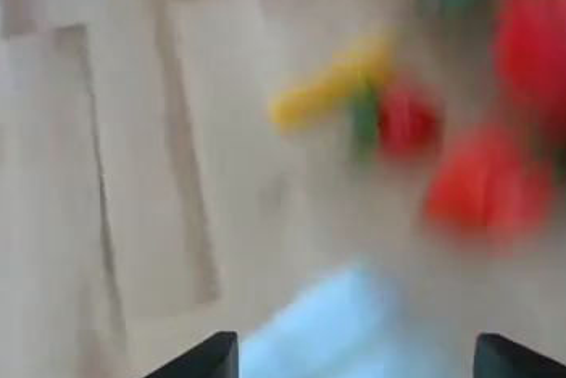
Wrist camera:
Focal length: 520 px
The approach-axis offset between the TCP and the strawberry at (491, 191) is 10.6 cm.
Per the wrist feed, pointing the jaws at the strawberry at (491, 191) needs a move up.
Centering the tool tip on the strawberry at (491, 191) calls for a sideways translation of 6.0 cm right.
